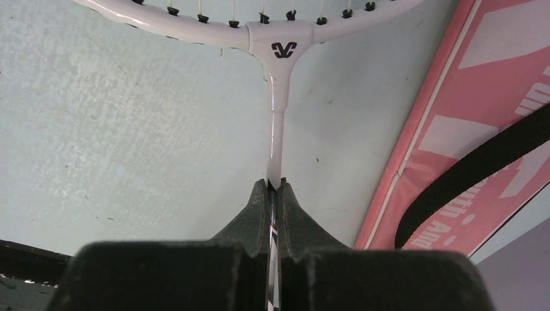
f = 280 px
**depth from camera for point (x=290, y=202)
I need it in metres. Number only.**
0.110

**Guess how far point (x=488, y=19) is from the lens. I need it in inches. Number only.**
5.9

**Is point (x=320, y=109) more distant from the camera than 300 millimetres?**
no

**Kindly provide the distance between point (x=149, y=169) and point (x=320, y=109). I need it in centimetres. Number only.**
12.4

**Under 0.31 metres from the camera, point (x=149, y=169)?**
yes

